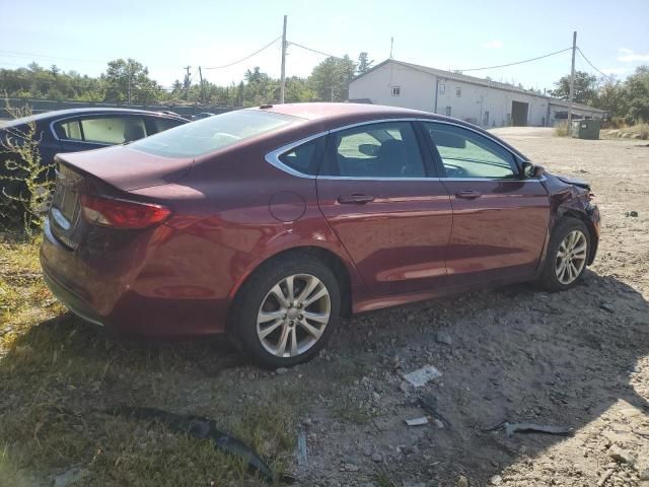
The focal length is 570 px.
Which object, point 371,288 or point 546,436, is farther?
point 371,288

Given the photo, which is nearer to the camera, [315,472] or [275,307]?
[315,472]

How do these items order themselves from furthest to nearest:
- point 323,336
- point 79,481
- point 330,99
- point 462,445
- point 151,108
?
point 330,99
point 151,108
point 323,336
point 462,445
point 79,481

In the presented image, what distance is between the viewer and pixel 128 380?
3.22 meters

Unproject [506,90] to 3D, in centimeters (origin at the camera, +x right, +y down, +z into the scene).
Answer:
(2020, -1693, 6275)

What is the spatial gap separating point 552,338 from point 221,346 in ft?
8.03

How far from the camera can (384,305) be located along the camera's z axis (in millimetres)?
3869

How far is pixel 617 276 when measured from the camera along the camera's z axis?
570 cm

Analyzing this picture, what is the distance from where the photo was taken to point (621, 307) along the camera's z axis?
16.0ft

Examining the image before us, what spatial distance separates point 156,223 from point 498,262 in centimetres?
278

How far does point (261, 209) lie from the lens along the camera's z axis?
3191 millimetres

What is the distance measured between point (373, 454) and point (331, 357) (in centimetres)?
101

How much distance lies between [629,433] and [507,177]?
7.19 ft

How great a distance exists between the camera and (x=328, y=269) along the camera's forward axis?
3521mm

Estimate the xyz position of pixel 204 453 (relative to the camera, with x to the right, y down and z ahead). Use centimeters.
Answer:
(-55, 96, 258)

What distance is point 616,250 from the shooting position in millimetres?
6617

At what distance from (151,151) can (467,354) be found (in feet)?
8.29

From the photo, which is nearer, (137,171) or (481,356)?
(137,171)

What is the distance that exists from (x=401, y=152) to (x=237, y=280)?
62.6 inches

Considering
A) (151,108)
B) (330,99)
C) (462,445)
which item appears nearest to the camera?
(462,445)

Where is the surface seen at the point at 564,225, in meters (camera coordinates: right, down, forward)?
(2.15, -0.16, 5.06)

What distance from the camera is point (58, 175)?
3.63 m

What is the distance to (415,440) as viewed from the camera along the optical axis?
297 centimetres
